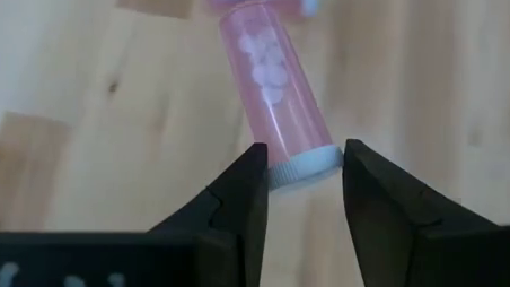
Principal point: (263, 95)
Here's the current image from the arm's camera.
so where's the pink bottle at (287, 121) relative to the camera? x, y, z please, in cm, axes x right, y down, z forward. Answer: (0.6, 0.8, 11.6)
